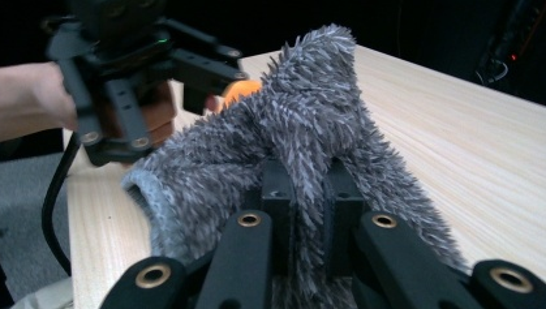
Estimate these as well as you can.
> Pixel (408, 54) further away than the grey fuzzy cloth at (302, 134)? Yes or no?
yes
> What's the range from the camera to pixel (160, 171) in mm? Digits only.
91
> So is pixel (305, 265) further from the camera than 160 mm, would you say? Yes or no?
no
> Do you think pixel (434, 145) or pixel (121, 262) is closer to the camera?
pixel (121, 262)
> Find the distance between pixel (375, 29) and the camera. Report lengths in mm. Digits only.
1385
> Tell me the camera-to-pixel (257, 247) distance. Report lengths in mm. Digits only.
62
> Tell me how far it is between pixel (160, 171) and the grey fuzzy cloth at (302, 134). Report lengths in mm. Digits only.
47
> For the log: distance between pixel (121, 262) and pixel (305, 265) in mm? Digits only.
194
